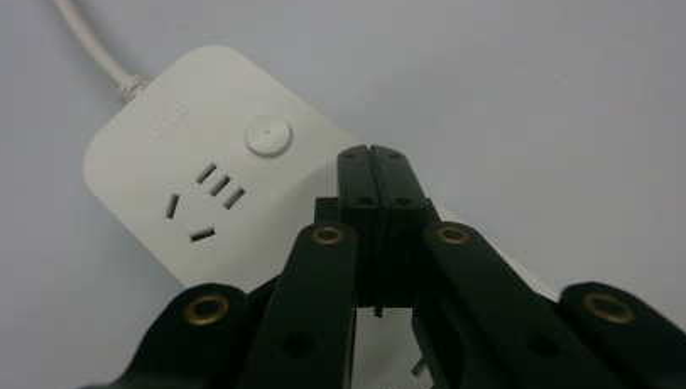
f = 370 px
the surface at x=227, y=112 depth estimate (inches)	4.7
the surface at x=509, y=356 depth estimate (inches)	1.9
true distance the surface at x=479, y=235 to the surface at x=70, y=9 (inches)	7.3
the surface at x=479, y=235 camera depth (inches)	3.0
